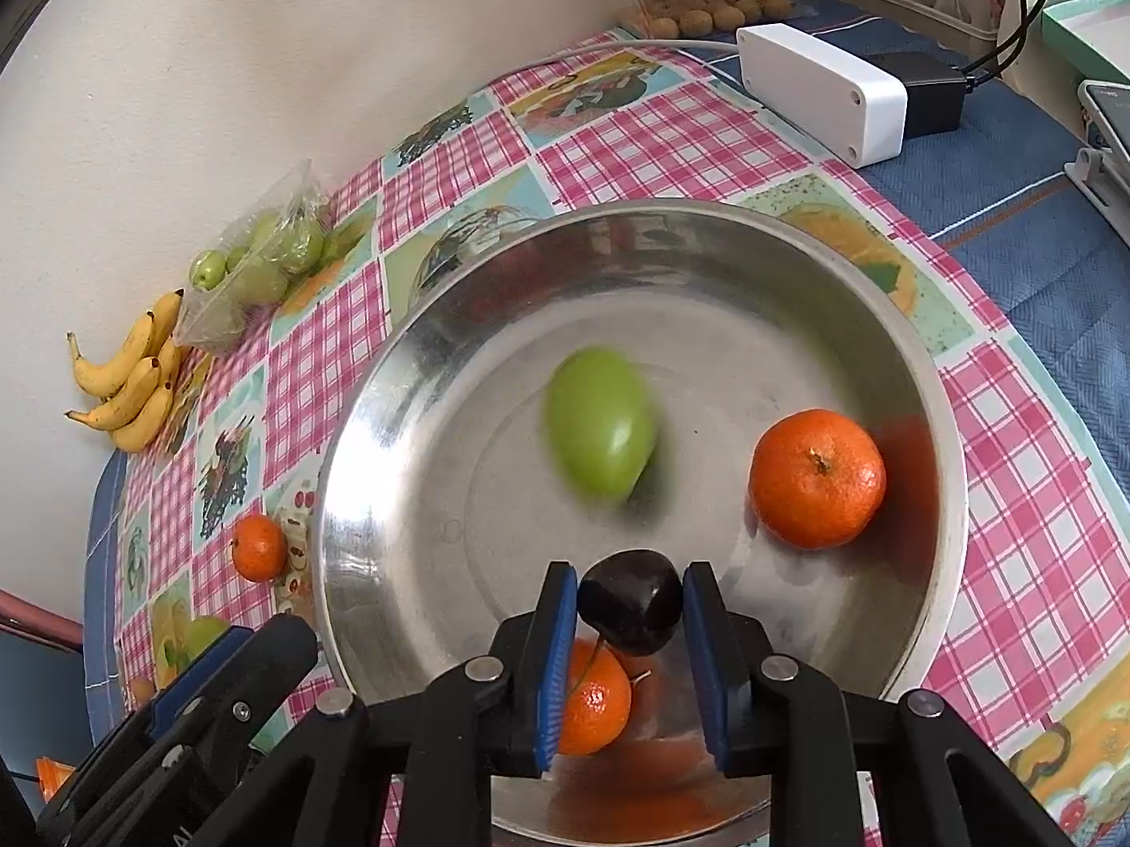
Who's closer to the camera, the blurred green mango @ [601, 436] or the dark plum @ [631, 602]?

the dark plum

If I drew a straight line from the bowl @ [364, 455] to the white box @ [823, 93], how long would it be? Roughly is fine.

0.27 meters

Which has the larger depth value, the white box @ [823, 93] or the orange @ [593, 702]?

the white box

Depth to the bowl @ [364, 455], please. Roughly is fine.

0.19 meters

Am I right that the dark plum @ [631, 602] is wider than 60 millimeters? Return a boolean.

false

